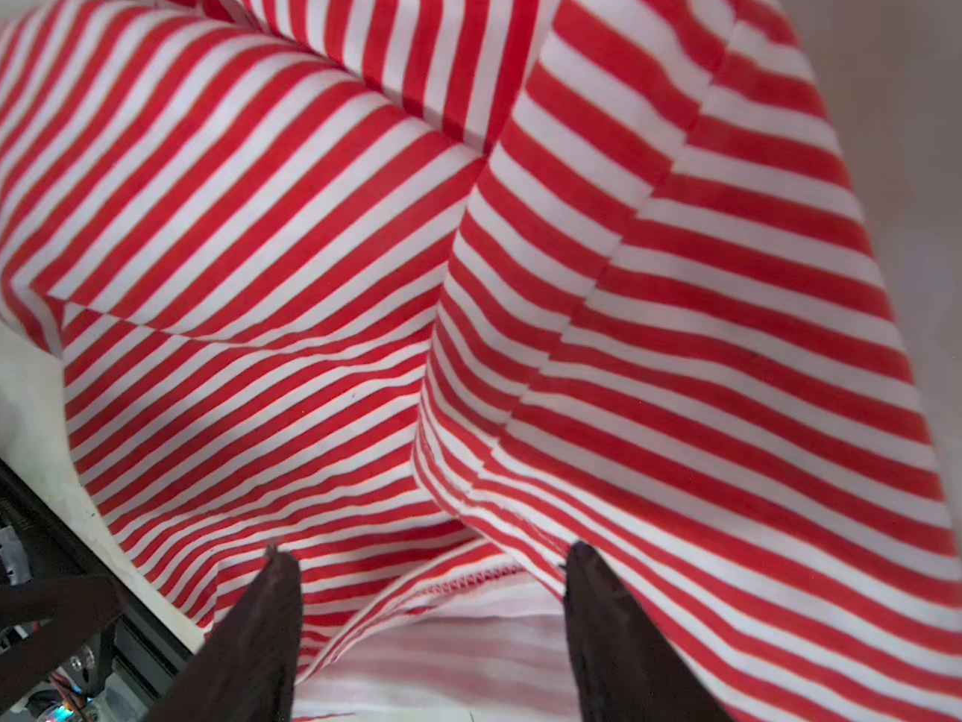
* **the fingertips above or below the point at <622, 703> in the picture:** above
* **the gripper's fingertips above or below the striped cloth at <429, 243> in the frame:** below
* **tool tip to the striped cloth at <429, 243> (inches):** 2.7
